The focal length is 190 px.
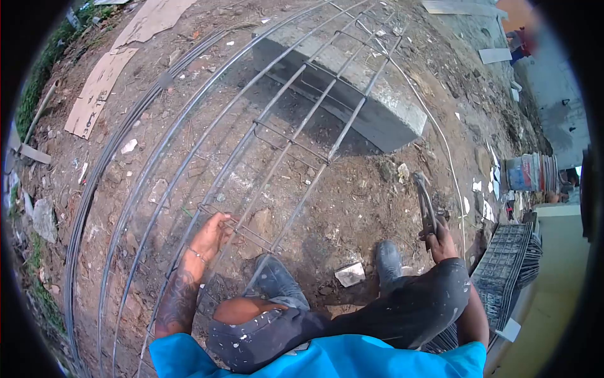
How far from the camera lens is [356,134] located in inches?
25.90

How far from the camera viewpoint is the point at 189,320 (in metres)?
0.257

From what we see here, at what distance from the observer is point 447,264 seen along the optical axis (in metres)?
0.229

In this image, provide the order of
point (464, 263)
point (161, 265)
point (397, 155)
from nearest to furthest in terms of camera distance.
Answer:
point (464, 263) → point (161, 265) → point (397, 155)

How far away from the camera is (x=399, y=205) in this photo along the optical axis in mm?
664

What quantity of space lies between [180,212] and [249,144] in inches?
12.50

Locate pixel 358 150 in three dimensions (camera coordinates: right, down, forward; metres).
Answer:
(0.202, -0.155, 0.664)

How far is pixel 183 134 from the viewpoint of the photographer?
561 millimetres

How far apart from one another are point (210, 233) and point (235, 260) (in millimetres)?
262

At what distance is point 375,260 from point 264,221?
428 millimetres

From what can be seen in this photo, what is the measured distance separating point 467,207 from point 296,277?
100.8cm

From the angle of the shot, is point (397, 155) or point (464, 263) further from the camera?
point (397, 155)

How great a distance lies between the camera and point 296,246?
60.6cm

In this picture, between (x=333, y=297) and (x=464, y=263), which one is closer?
(x=464, y=263)

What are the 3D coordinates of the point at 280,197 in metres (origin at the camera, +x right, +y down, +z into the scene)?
(-0.070, 0.012, 0.604)

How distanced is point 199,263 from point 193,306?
94 millimetres

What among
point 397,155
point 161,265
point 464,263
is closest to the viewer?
point 464,263

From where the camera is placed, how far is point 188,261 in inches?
11.92

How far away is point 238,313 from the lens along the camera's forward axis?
19.4cm

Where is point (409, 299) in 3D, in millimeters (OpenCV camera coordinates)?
(191, 189, 268)

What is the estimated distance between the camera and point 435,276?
248mm

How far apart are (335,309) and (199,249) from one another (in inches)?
20.93
